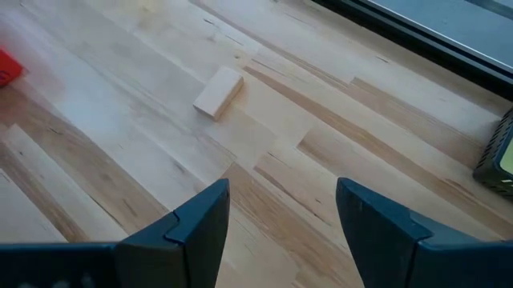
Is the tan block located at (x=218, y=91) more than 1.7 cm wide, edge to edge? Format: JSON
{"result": true}
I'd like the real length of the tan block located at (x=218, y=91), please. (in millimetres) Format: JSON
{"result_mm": 62}
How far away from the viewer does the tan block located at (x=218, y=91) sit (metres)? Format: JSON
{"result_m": 0.297}
